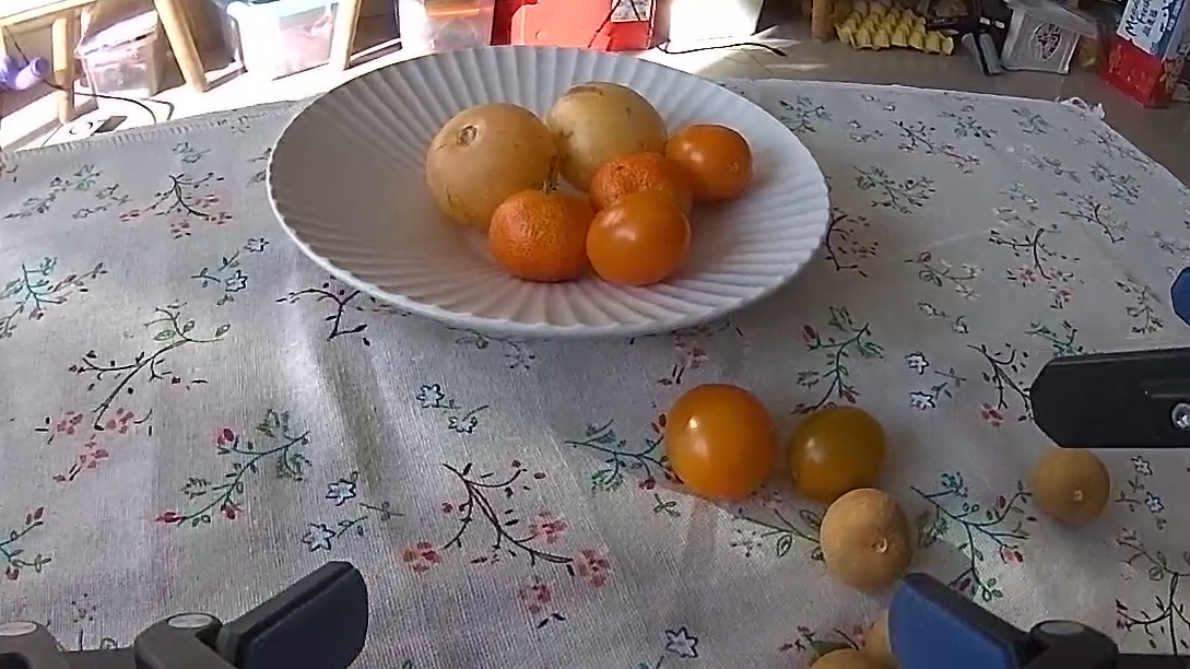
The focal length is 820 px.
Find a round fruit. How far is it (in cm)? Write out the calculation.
Position in the image: (492, 150)
Endpoints: (434, 199), (538, 120)
Apparent size = sqrt((538 - 434)**2 + (199 - 120)**2) = 131 px
True size ~ 4.7 cm
Distance = focal length * true size / apparent size = 820 * 4.7 / 131 = 29.4 cm
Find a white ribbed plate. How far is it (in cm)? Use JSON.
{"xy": [346, 164], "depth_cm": 28.6}
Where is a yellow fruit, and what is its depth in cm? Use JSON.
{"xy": [596, 120], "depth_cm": 28.9}
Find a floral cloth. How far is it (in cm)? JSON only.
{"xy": [116, 411], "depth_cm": 21.6}
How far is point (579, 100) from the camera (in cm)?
29.2
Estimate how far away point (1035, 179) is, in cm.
41.4
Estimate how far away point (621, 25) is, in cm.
117.9
